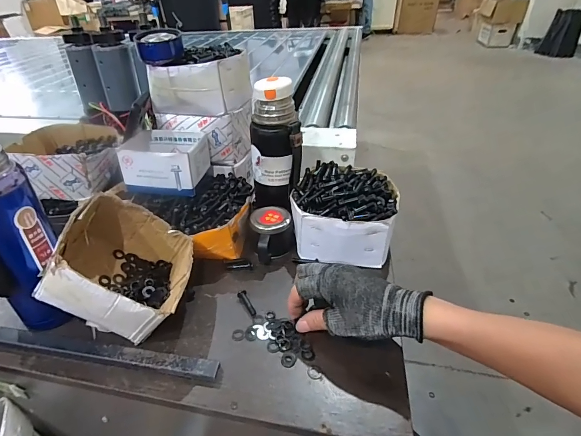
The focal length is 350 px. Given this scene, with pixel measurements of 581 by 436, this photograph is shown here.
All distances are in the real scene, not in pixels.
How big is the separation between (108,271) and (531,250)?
1676 millimetres

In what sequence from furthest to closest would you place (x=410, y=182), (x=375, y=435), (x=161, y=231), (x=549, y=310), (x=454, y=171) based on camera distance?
(x=410, y=182) > (x=454, y=171) > (x=549, y=310) > (x=161, y=231) > (x=375, y=435)

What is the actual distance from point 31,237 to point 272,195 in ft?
1.118

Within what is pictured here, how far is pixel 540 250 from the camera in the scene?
5.081 feet

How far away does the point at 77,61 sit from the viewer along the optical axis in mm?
716

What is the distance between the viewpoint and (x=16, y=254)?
359 mm

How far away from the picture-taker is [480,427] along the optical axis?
0.953 metres

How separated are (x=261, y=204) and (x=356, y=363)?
29.0cm

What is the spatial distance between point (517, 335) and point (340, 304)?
0.502 ft

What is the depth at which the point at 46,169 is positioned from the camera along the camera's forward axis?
1.660 feet

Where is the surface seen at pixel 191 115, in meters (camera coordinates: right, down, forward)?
(-0.160, -0.165, 0.545)

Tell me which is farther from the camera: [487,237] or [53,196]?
[487,237]

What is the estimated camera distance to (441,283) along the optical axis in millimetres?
1431

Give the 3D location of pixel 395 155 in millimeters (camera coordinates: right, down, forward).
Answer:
(662, -401, 2321)

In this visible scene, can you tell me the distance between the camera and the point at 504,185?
183.8 cm

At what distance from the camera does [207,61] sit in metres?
0.506

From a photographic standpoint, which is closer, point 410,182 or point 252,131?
point 252,131

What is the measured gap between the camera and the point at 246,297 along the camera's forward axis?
17.90 inches

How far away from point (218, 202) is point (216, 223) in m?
0.044

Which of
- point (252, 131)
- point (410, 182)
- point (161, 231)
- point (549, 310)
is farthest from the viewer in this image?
point (410, 182)

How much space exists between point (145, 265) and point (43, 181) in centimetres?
22.9

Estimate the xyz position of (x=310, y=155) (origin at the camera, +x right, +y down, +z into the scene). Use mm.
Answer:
(36, -124, 699)

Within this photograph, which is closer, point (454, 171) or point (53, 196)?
point (53, 196)
